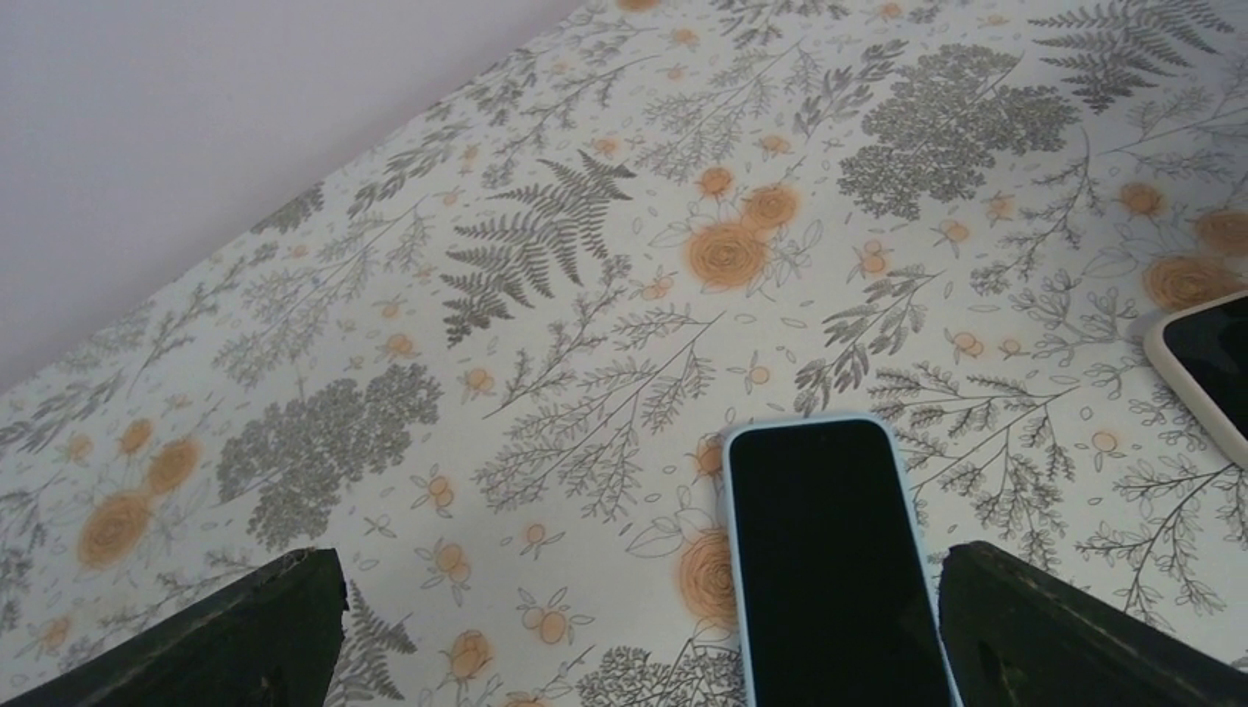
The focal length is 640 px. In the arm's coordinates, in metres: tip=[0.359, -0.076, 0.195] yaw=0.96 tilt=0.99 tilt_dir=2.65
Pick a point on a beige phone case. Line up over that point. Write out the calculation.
Beige phone case: at (1198, 398)
Spot straight below the gripper: (723, 679)
Error right in the image ≈ 0.208 m
Error up in the image ≈ 0.103 m
Image right, in the arm's axes = (cos(yaw), sin(yaw)) = (cos(0.96), sin(0.96)) = (0.574, 0.819)
Image up, in the arm's axes = (-sin(yaw), cos(yaw)) = (-0.819, 0.574)
Move = error right · image right + error up · image up = 0.208 · (0.574, 0.819) + 0.103 · (-0.819, 0.574) = (0.035, 0.229) m
Target = tip + move = (0.359, -0.076) + (0.035, 0.229) = (0.394, 0.153) m
Distance to move = √(0.035² + 0.229²) = 0.232 m
Already lined up (within 0.02 m)? 0.232 ≥ 0.02, so no
